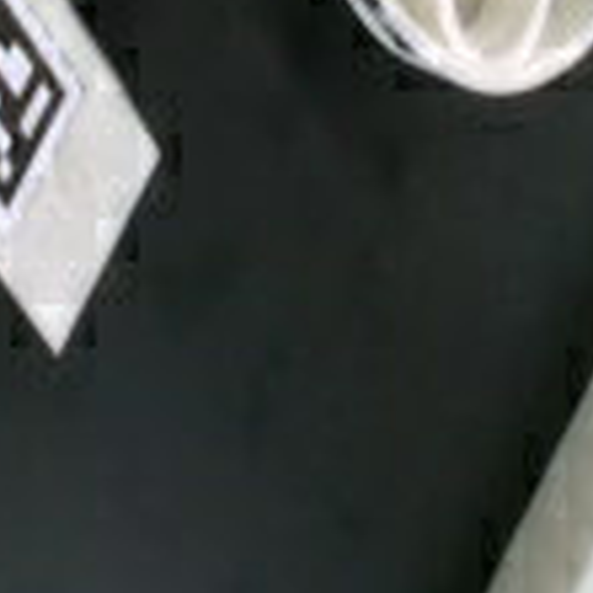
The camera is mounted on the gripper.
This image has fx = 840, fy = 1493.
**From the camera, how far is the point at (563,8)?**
23.6 cm

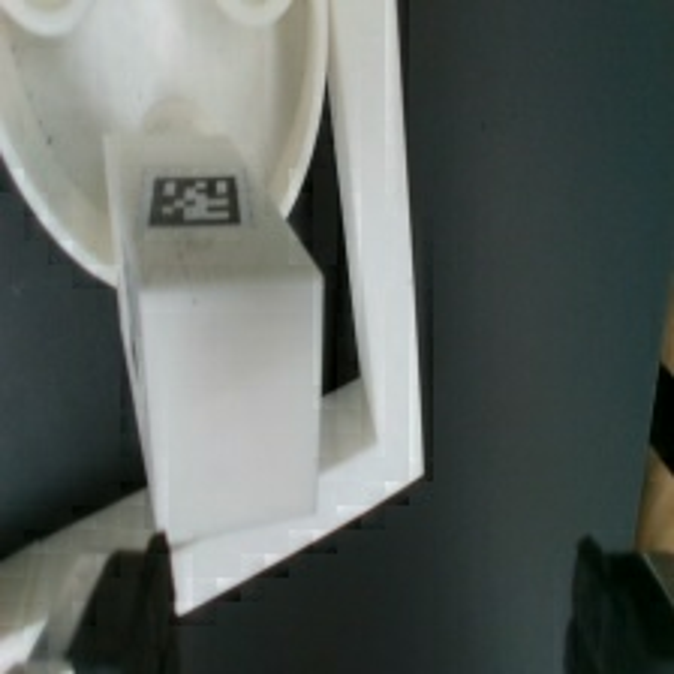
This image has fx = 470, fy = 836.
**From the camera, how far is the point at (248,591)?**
25.5 cm

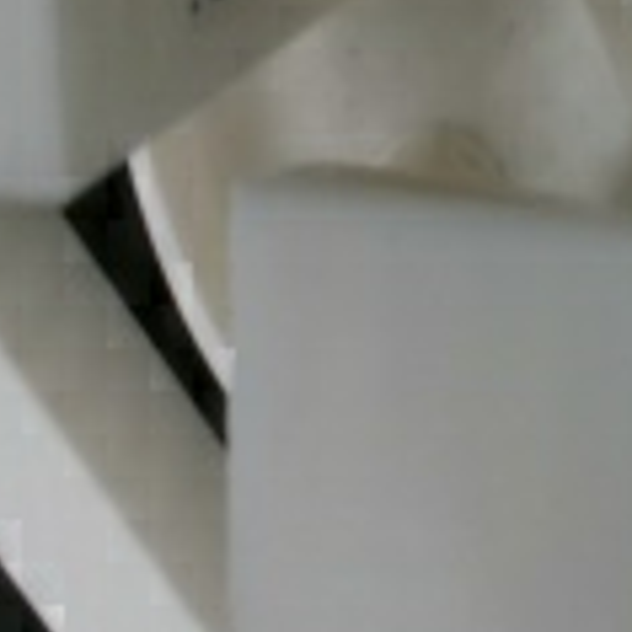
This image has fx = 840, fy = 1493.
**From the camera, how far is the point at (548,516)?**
6.6 cm

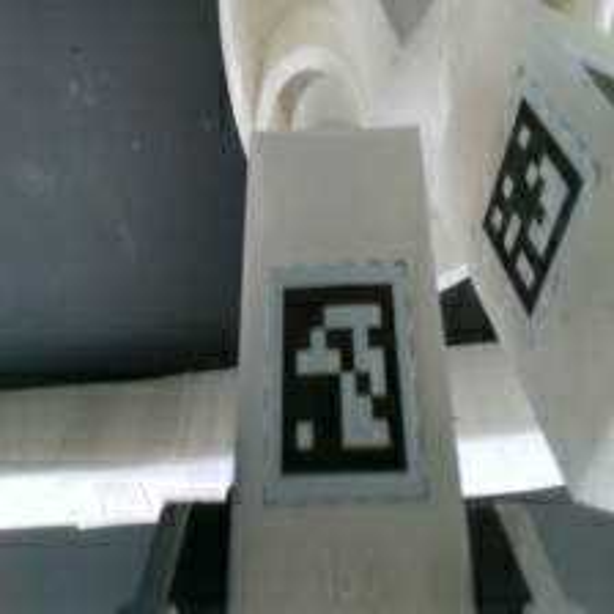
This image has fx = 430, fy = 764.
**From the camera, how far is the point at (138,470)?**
18.1 cm

